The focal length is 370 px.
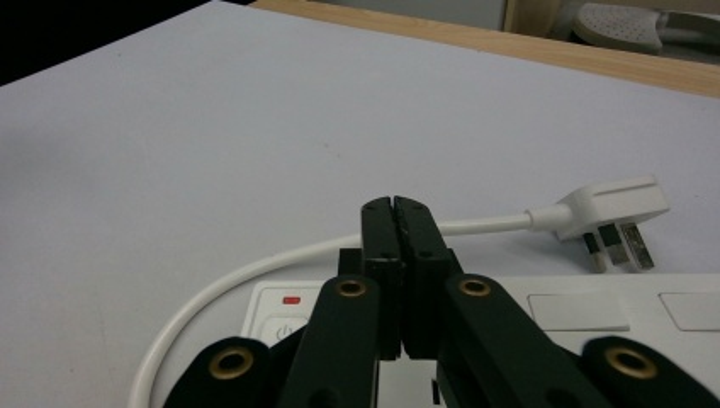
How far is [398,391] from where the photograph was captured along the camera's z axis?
4.52 inches

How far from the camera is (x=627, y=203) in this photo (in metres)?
0.15

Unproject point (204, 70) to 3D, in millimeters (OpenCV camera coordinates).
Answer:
(-154, -132, 365)

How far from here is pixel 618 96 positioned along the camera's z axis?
25.3cm

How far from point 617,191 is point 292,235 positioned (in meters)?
0.15

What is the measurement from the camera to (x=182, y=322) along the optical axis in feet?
0.54

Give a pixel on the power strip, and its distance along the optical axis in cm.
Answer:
[585,317], 12.5 cm

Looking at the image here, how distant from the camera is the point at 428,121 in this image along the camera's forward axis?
25.9cm

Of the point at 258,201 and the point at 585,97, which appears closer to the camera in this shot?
the point at 258,201

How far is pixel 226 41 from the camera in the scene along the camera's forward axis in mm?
412

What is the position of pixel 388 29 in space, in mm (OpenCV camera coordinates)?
(33, -201, 426)

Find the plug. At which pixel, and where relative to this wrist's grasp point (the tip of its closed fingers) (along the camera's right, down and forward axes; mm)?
(617, 208), offset (95, -5, 36)

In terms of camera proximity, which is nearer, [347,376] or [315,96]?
[347,376]

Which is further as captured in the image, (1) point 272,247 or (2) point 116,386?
(1) point 272,247

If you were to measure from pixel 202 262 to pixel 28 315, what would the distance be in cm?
8.6

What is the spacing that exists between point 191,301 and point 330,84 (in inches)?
8.39

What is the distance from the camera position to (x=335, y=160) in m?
0.24

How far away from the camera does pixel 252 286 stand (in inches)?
7.01

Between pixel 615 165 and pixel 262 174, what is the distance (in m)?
0.21

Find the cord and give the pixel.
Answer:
[255, 267]
